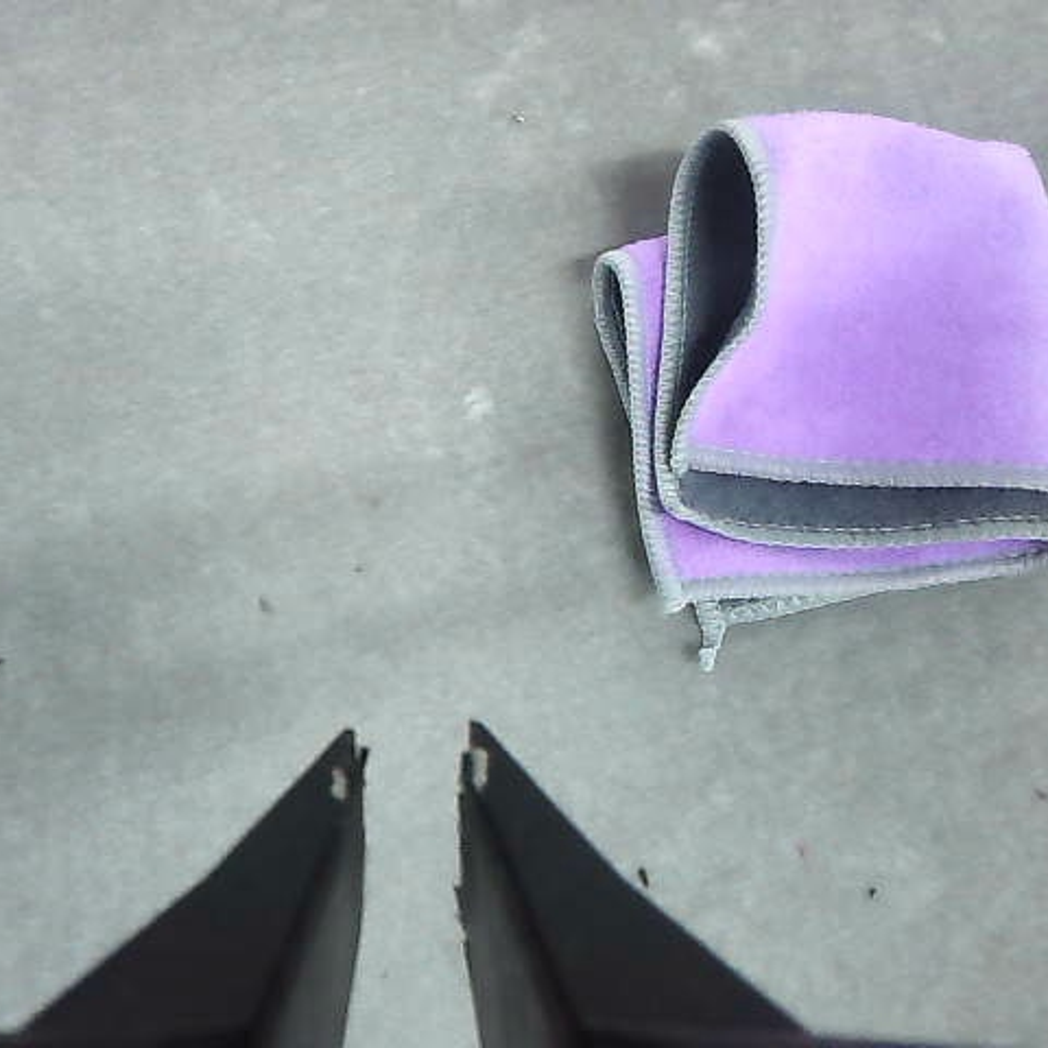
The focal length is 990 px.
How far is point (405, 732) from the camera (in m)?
0.271
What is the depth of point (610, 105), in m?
0.321
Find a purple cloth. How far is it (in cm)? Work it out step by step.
Pixel: (843, 343)
Edges: (791, 115), (894, 589)
Apparent span = sqrt((894 - 791)^2 + (589 - 115)^2) = 485 px
Physical span: about 13.1 cm
Distance = focal length * physical span / apparent span = 990 * 13.1 / 485 = 26.7 cm
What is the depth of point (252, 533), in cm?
28.3
